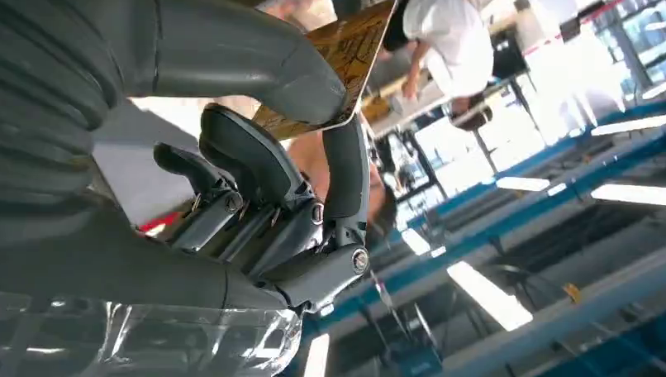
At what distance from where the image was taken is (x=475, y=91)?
6.439 feet

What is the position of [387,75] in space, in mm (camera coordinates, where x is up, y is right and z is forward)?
(850, 409, 2683)

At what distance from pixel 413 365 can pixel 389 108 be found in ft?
6.421

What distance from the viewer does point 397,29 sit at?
2.207 meters

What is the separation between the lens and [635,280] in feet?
6.811

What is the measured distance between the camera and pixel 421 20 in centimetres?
200.4

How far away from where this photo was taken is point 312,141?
849 millimetres

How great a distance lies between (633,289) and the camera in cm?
208.6

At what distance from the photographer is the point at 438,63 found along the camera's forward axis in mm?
2023

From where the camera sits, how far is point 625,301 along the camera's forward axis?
2.102 meters

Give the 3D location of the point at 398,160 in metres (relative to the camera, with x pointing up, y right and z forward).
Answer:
(0.350, 0.833, 4.522)

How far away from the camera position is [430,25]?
6.512 ft

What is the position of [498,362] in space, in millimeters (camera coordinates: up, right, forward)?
(-1074, 1023, 2176)
